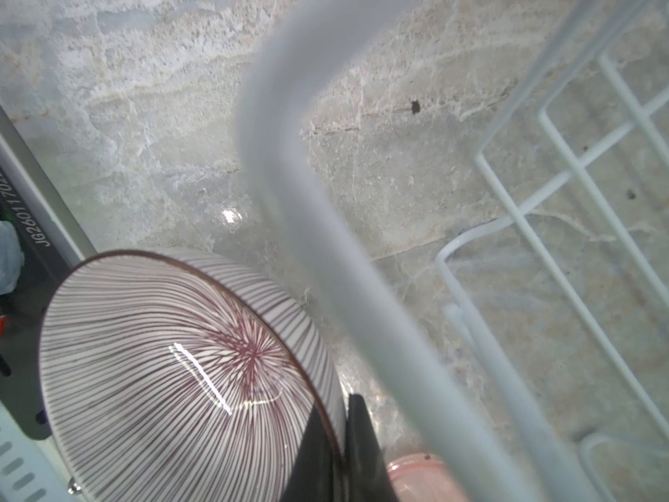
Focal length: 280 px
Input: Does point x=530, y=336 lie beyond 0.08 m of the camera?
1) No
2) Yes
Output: 2
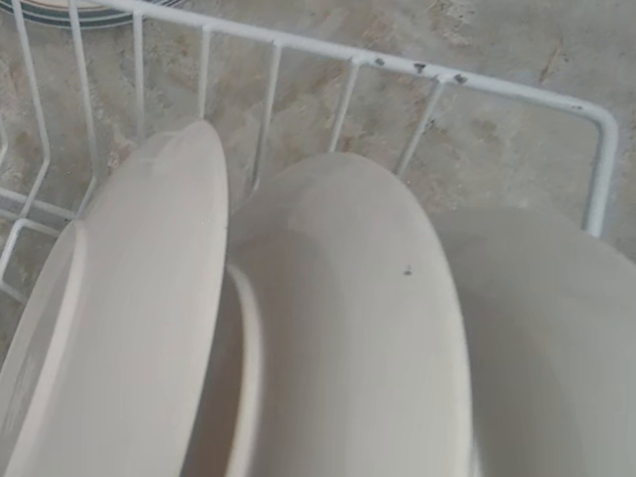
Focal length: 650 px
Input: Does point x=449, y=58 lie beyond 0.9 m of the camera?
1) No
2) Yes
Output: 1
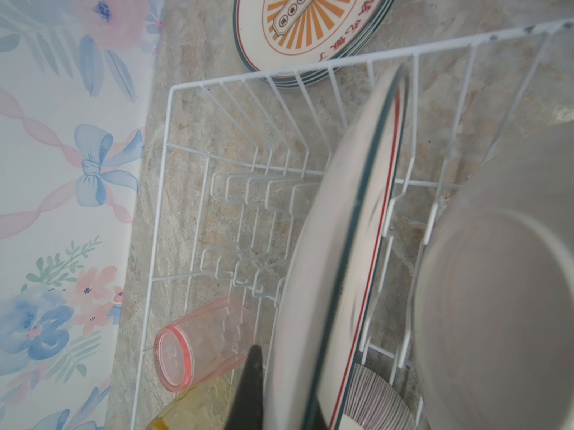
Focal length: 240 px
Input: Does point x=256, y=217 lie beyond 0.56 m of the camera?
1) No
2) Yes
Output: 1
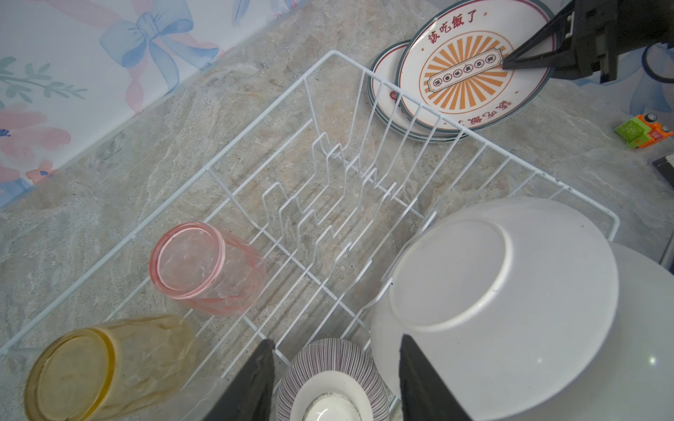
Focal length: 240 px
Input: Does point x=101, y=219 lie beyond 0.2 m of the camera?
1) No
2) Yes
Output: 2
